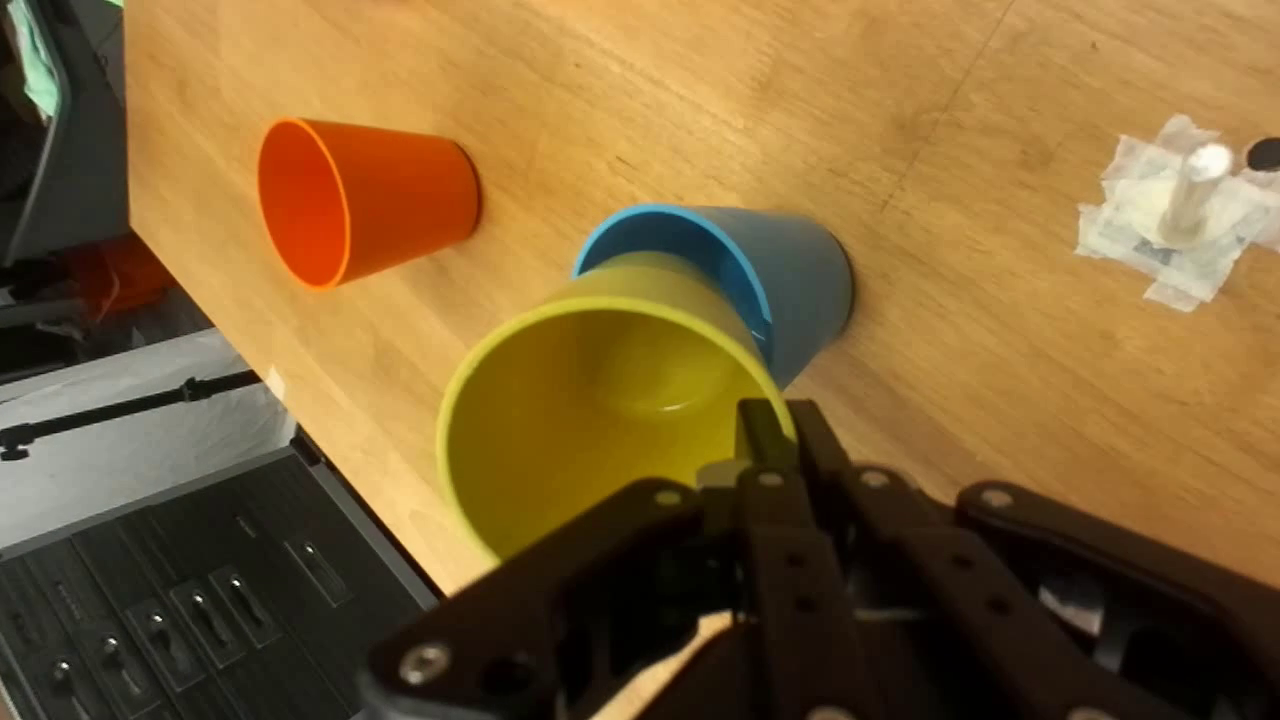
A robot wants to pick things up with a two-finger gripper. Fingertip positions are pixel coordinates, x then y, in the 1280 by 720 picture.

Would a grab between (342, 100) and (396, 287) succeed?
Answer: Yes

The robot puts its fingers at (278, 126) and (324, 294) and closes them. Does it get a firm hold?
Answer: No

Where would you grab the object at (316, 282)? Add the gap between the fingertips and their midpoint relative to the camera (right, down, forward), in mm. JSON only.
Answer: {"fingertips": [[331, 103], [369, 292]], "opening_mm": 90, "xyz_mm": [-141, -79, 357]}

